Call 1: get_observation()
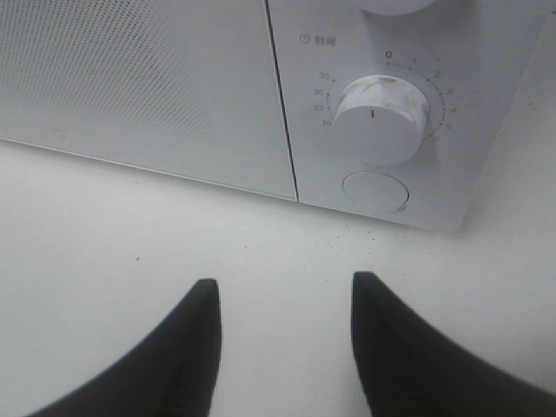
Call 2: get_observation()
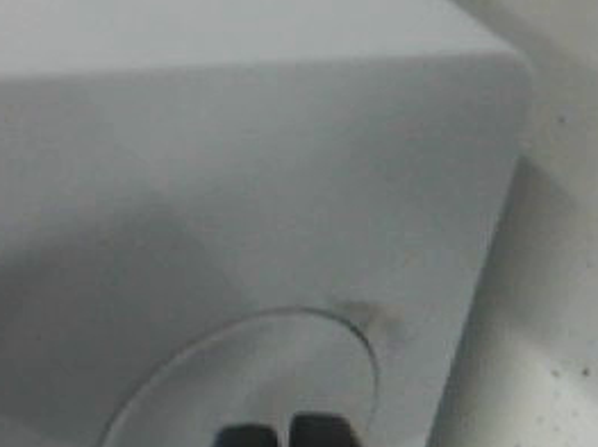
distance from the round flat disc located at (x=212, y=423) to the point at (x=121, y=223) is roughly 0.03 m
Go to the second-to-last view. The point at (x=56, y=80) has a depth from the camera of 0.24 m.
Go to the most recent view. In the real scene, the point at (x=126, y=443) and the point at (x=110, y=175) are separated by 0.03 m, point to point.
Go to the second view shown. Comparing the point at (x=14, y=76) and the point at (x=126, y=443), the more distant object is the point at (x=126, y=443).
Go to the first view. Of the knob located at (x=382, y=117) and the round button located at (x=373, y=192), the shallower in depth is the knob.
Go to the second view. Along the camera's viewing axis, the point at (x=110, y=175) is 0.09 m out.
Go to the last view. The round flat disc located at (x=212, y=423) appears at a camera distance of 0.11 m.
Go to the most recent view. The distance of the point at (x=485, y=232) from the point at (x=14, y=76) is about 0.05 m.
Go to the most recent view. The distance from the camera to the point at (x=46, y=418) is 0.10 m.
